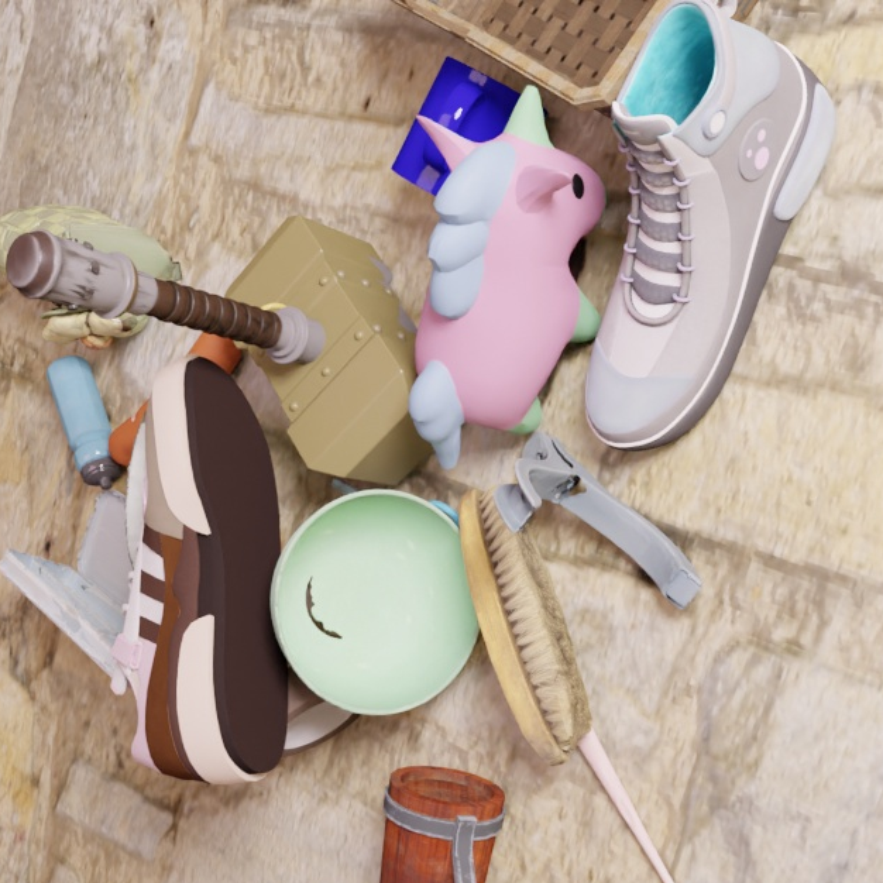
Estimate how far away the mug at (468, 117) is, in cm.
87.8
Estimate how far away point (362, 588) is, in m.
0.853
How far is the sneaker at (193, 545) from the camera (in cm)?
89.4
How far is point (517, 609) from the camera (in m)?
0.831
